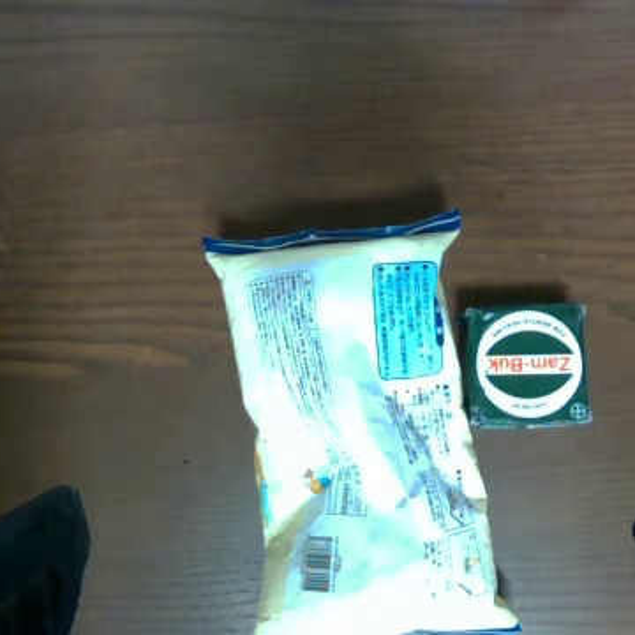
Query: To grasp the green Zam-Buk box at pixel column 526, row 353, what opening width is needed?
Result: Roughly 62 mm.
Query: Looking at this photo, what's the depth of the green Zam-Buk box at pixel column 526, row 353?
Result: Around 298 mm.
